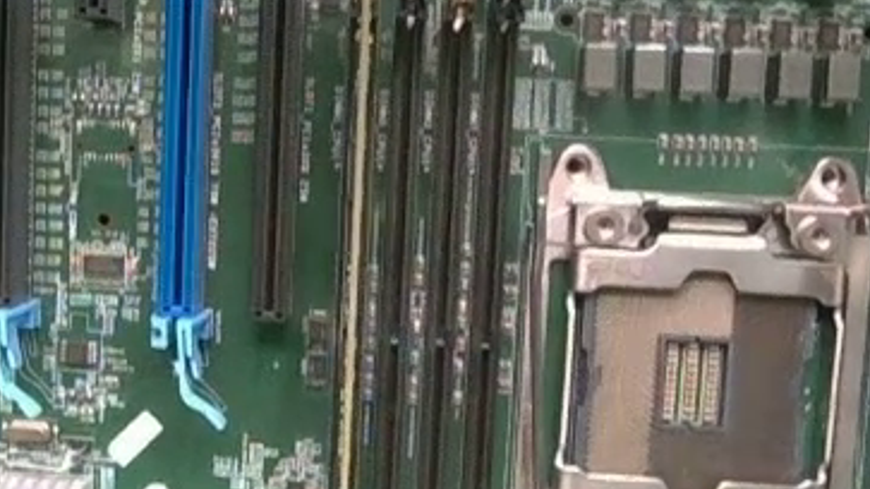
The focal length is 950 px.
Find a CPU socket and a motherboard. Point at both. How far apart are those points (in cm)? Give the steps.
CPU socket: pixel (693, 327), depth: about 21.0 cm
Motherboard: pixel (396, 111), depth: about 21.0 cm
Difference across the image: about 8.2 cm
Depth difference = 21.0 - 21.0 = 0.0 cm
Total distance = sqrt(difference across the image^2 + depth difference^2) = sqrt(8.2^2 + 0.0^2) = 8.2 cm
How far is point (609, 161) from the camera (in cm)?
21.1
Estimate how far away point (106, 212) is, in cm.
21.9
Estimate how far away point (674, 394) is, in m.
0.212
